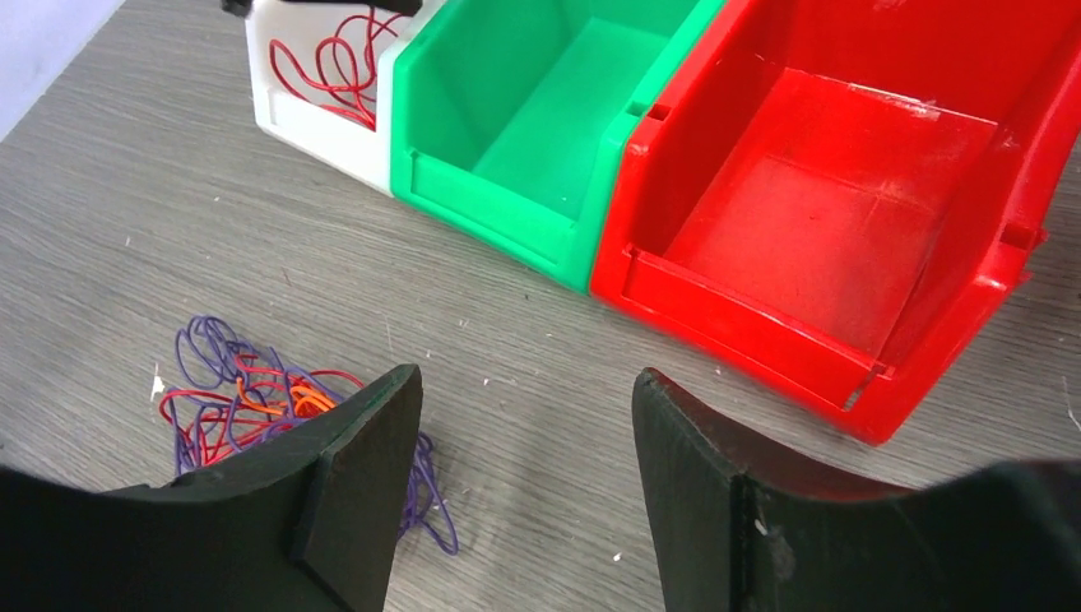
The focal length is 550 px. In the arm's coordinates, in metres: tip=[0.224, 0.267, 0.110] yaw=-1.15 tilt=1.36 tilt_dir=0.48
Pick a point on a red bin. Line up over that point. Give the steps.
Red bin: pixel (849, 145)
Where the gripper would land: (588, 457)
Gap right in the image ~ 0.133 m
Gap up in the image ~ 0.136 m
Image right, in the arm's axes = (cos(yaw), sin(yaw)) = (cos(-1.15), sin(-1.15)) = (0.408, -0.913)
Image up, in the arm's axes = (-sin(yaw), cos(yaw)) = (0.913, 0.408)
Move = gap right * image right + gap up * image up = 0.133 * (0.408, -0.913) + 0.136 * (0.913, 0.408) = (0.178, -0.066) m
New position = tip + move = (0.224, 0.267) + (0.178, -0.066) = (0.402, 0.201) m
Length of the move = sqrt(0.178**2 + (-0.066)**2) = 0.190 m
Lined up before moving (within 0.02 m)? 0.190 >= 0.02, so no
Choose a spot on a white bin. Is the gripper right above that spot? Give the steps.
White bin: pixel (339, 140)
Where the gripper would land: (588, 457)
Gap right in the image ~ -0.119 m
Gap up in the image ~ 0.165 m
Image right, in the arm's axes = (cos(yaw), sin(yaw)) = (cos(-1.15), sin(-1.15)) = (0.408, -0.913)
Image up, in the arm's axes = (-sin(yaw), cos(yaw)) = (0.913, 0.408)
Move = gap right * image right + gap up * image up = -0.119 * (0.408, -0.913) + 0.165 * (0.913, 0.408) = (0.102, 0.176) m
New position = tip + move = (0.224, 0.267) + (0.102, 0.176) = (0.326, 0.443) m
Length of the move = sqrt(0.102**2 + 0.176**2) = 0.203 m
Lined up (within 0.02 m)? 0.203 >= 0.02, so no
